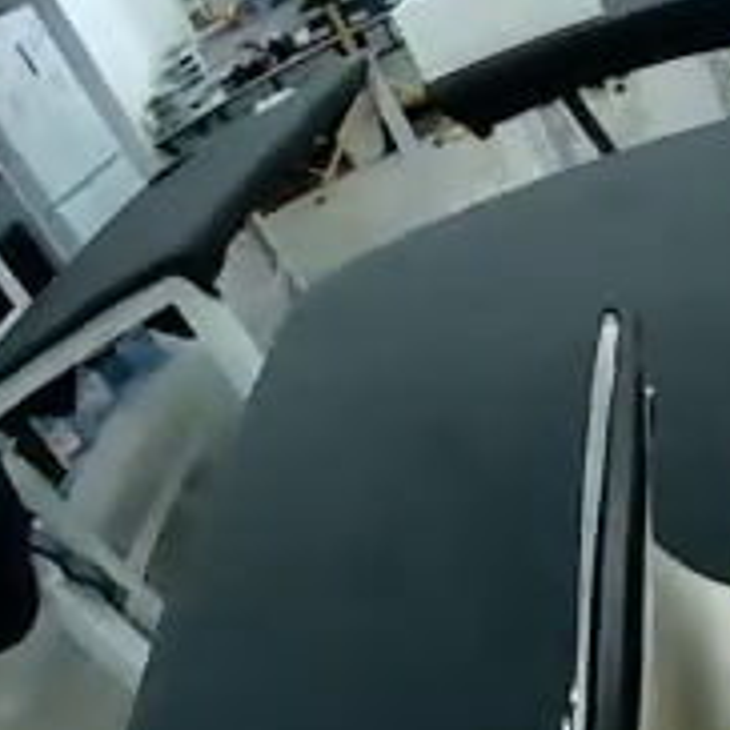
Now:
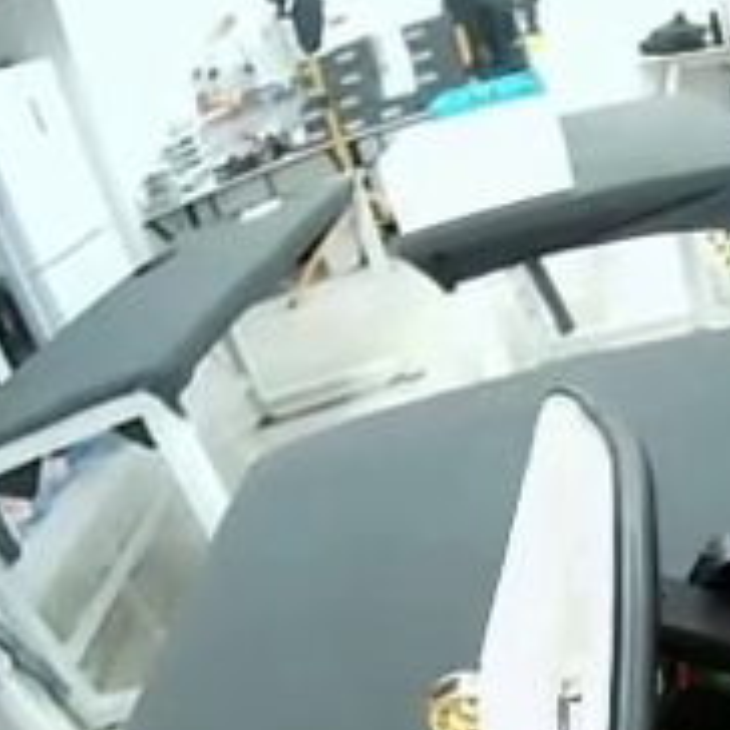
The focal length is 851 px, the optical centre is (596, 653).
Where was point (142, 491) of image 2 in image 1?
[191, 400]
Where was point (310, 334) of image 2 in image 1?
[342, 225]
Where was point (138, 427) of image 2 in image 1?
[171, 316]
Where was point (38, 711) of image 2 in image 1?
[102, 626]
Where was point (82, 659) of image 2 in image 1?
[145, 571]
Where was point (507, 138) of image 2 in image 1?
out of view
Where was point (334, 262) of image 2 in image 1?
[358, 152]
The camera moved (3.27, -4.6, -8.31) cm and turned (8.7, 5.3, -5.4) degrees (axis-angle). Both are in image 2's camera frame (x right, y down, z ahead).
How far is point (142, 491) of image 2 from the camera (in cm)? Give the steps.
Same point in image 1: (191, 400)
Lens distortion: too large to triangulate
Depth ≈ 293.3 cm
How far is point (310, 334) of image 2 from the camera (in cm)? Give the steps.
Same point in image 1: (342, 225)
Lens distortion: too large to triangulate
Depth ≈ 387.0 cm
